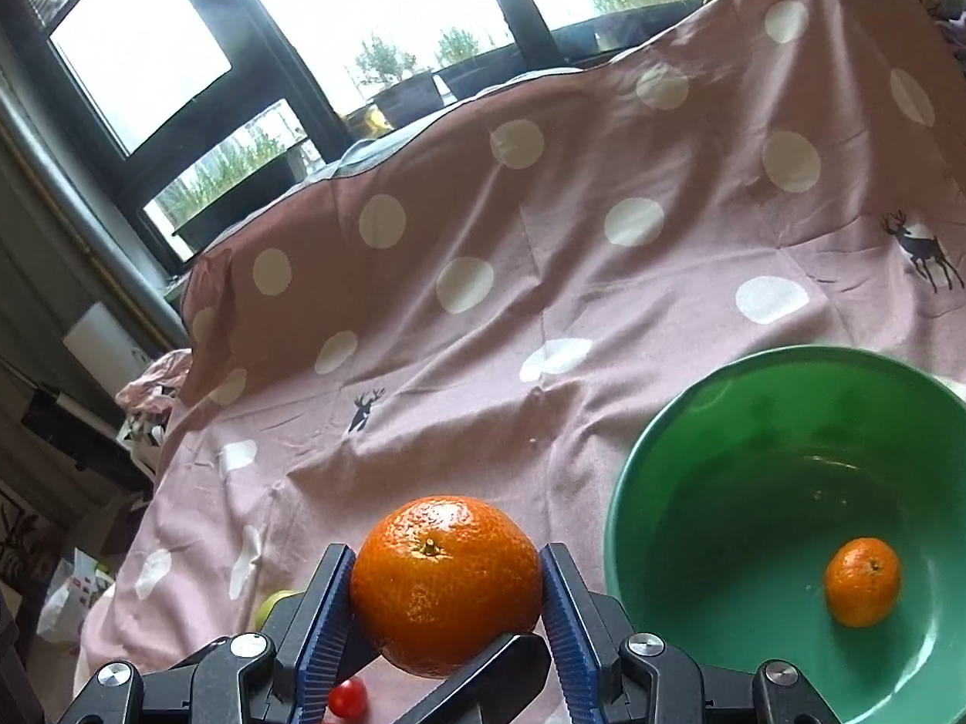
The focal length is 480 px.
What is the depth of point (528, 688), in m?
0.092
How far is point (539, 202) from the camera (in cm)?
49.2
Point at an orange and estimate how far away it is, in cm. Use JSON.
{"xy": [445, 574], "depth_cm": 9.6}
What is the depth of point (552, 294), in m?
0.454
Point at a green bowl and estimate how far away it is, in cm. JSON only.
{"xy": [797, 452], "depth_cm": 22.8}
